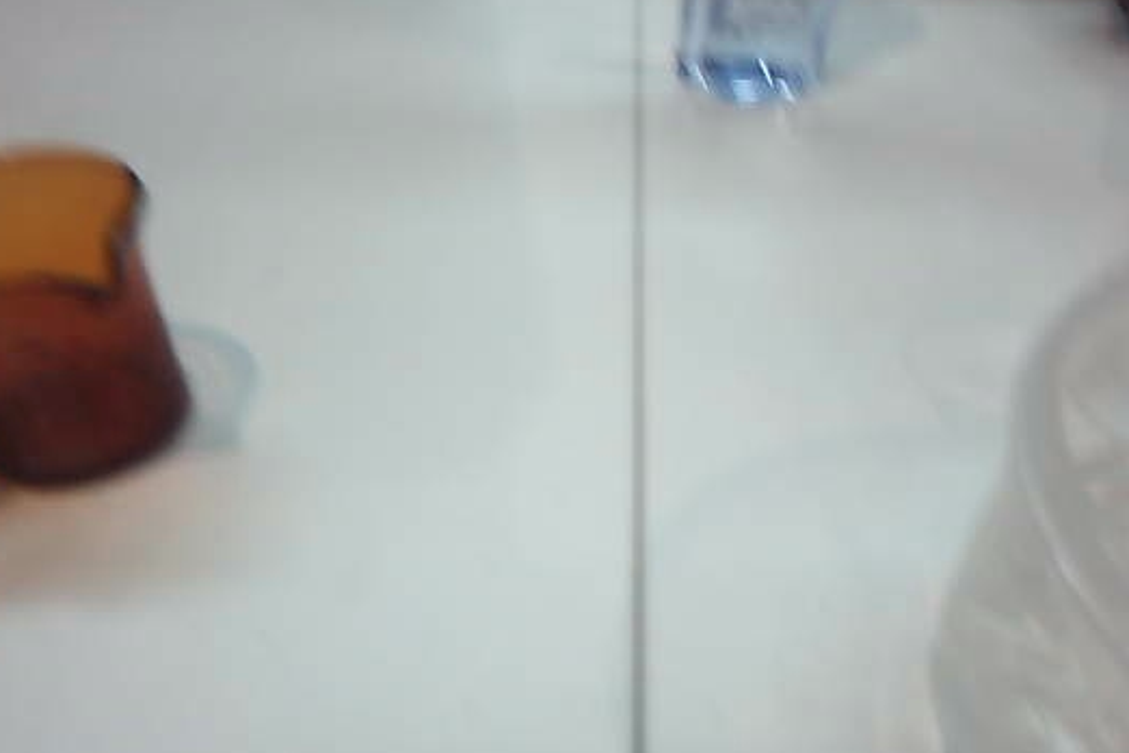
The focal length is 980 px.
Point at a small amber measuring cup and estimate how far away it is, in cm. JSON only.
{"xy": [20, 316], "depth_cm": 19.9}
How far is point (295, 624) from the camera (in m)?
0.209
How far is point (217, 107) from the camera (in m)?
0.379
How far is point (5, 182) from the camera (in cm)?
22.5
